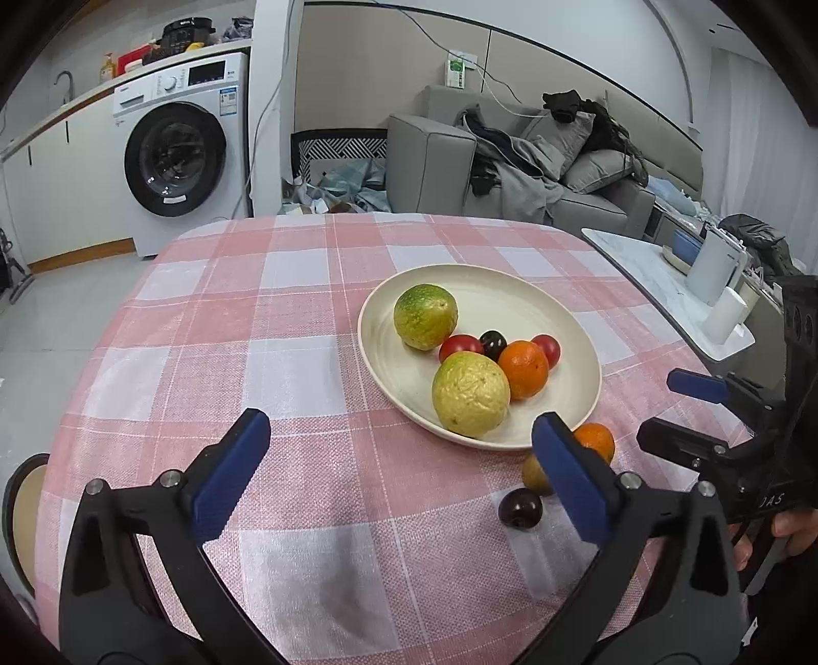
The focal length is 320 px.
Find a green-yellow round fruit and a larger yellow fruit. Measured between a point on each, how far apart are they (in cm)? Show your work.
Green-yellow round fruit: at (426, 316), depth ~ 21.1 cm
Larger yellow fruit: at (471, 394), depth ~ 16.4 cm
Gap across the image ~ 4.8 cm
Depth gap = 21.1 - 16.4 = 4.7 cm
Straight-line distance = sqrt(gap across the image**2 + depth gap**2) = sqrt(4.8**2 + 4.7**2) = 6.7 cm
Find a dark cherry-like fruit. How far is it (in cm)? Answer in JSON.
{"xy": [520, 508], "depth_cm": 13.7}
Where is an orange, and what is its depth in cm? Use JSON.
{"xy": [523, 370], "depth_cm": 19.4}
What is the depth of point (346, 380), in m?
0.218
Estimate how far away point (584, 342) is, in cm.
24.1
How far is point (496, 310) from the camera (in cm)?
29.0
